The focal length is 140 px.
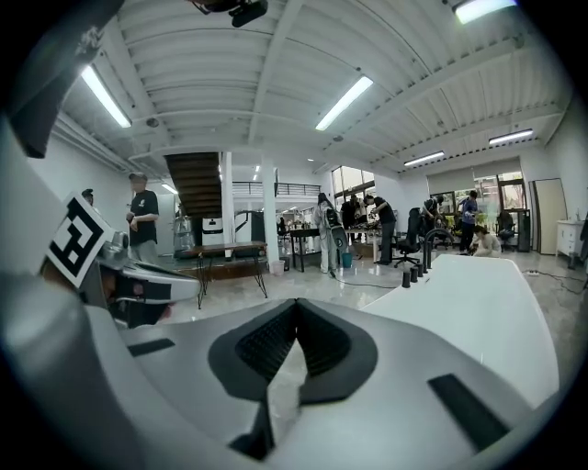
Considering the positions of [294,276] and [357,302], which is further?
[294,276]

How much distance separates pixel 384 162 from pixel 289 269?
4.36 meters

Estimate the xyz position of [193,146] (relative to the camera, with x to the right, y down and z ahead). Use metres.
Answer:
(-2.017, -1.678, 2.126)

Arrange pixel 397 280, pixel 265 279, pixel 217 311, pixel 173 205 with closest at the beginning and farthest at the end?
pixel 217 311, pixel 397 280, pixel 265 279, pixel 173 205

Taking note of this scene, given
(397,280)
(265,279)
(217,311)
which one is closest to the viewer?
(217,311)

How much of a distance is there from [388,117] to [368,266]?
288.4 centimetres

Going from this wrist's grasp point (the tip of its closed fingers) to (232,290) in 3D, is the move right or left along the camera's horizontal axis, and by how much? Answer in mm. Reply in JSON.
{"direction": "left", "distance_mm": 973}

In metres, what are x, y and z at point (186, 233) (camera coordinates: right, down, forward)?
(-2.738, 0.064, 2.954)

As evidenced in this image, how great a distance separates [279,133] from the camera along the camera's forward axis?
2.57 meters

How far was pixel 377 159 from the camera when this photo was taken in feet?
12.09

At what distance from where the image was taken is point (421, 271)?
2.194ft

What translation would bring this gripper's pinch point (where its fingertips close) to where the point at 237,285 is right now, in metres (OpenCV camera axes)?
(-0.986, 0.875, 2.088)

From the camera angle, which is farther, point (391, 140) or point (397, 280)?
point (391, 140)

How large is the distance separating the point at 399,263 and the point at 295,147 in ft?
11.56

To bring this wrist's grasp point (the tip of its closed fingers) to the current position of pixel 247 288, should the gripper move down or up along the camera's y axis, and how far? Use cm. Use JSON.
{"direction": "down", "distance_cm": 86.3}

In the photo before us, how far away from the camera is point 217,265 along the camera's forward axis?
240.6 centimetres

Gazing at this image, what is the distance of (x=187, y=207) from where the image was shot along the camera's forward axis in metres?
3.54

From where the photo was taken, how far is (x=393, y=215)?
97.89 inches

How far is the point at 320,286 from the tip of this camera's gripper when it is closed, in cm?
207.4

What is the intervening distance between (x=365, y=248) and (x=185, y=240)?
185.74 inches

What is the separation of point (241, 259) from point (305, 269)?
1.39 meters

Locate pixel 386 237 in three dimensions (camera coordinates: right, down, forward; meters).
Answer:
(1.842, 0.126, 2.520)

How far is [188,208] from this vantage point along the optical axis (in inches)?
141.43

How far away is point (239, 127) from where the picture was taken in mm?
2191

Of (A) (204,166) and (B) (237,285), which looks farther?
(A) (204,166)

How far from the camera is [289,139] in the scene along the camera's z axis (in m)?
2.83

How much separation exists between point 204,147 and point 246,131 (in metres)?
0.91
